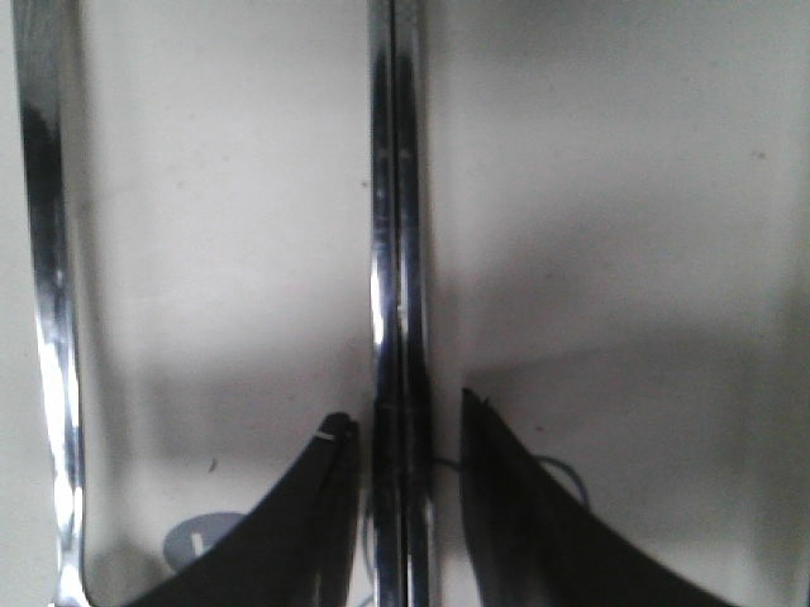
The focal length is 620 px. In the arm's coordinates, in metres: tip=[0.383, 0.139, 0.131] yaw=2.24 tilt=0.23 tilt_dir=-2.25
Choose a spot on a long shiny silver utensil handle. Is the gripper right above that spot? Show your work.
Long shiny silver utensil handle: pixel (48, 281)
Spot straight below the gripper: (419, 439)
Gap right in the picture ≈ -0.070 m
Gap up in the picture ≈ 0.034 m
Picture right, in the arm's axes = (cos(yaw), sin(yaw)) = (cos(2.24), sin(2.24)) = (-0.620, 0.784)
Picture up, in the arm's axes = (-sin(yaw), cos(yaw)) = (-0.784, -0.620)
Move = gap right · picture right + gap up · picture up = -0.070 · (-0.620, 0.784) + 0.034 · (-0.784, -0.620) = (0.017, -0.076) m
New position = tip + move = (0.383, 0.139) + (0.017, -0.076) = (0.400, 0.063) m
Distance to move = √(0.017² + (-0.076)²) = 0.078 m
Lined up (within 0.02 m)? 0.078 ≥ 0.02, so no
